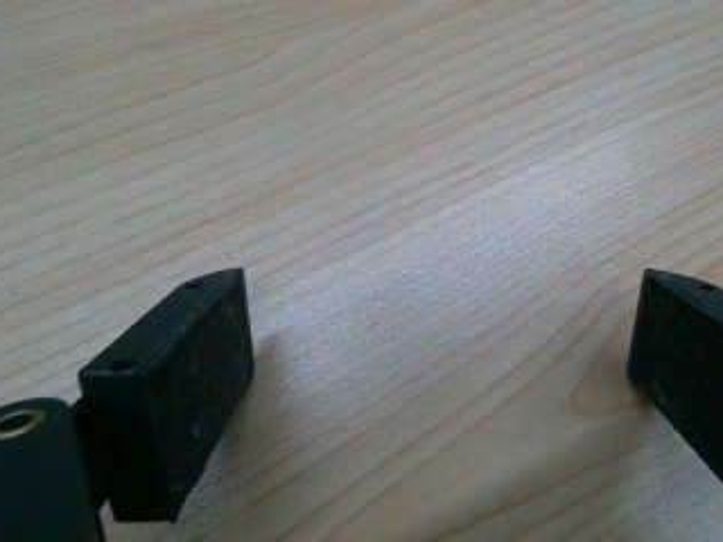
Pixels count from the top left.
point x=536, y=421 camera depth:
9.7cm
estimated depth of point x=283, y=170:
13.1cm
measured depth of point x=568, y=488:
9.1cm
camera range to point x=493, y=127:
13.4cm
